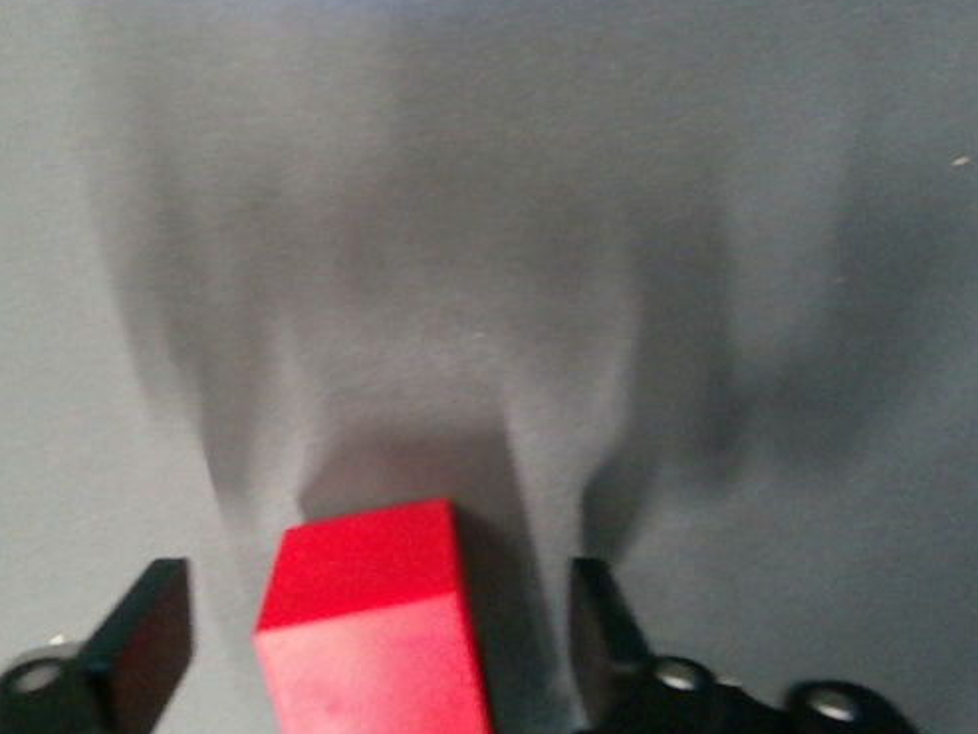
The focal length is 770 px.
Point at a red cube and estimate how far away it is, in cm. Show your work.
Position in the image: (366, 631)
Opposite edges: (261, 668), (472, 629)
Apparent size = √((472 - 261)² + (668 - 629)²) = 215 px
Real size ≈ 3.4 cm
Depth = focal length · real size / apparent size = 770 · 3.4 / 215 = 12.2 cm
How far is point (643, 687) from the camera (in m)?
0.108
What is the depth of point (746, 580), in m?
0.152
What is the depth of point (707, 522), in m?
0.148
